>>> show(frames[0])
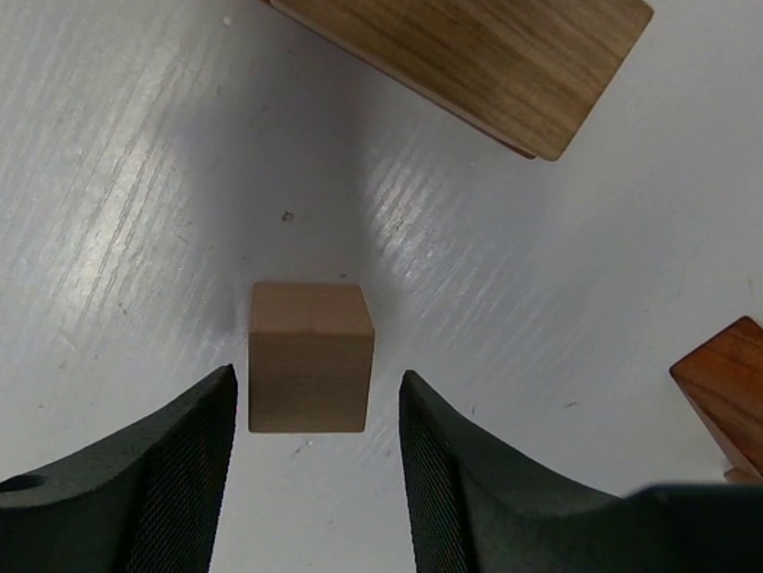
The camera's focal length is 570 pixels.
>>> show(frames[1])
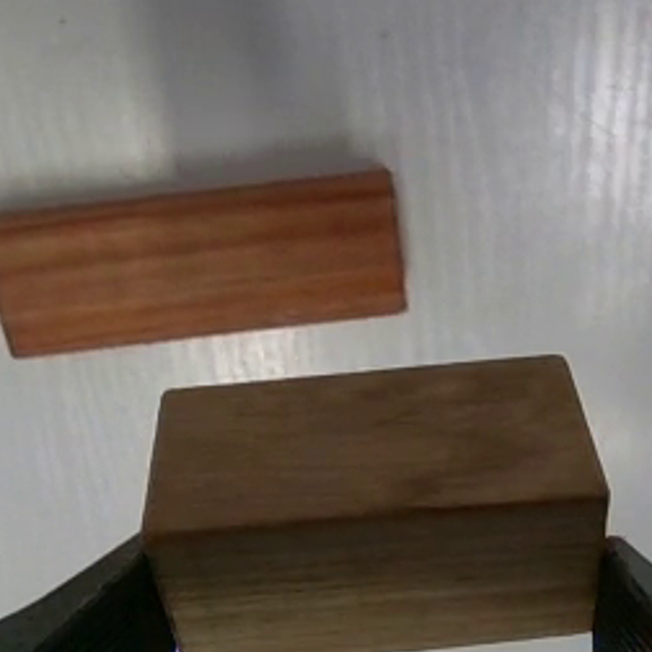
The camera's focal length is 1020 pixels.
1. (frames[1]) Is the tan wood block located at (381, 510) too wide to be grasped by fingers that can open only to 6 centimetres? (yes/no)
No
